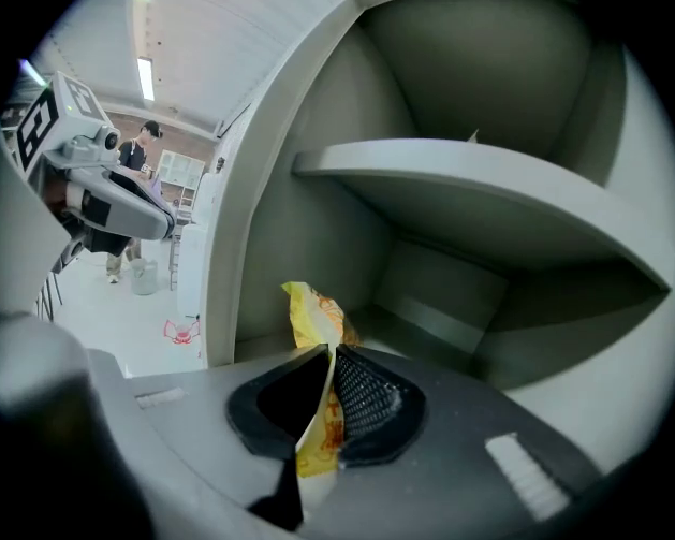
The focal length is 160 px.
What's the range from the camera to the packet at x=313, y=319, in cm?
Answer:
12.7
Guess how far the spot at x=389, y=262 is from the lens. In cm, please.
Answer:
42.8
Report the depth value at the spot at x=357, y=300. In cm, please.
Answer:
36.4
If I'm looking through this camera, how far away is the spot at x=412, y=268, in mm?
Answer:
397
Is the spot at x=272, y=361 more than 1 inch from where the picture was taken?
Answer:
yep
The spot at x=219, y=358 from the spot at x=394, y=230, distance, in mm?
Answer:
397
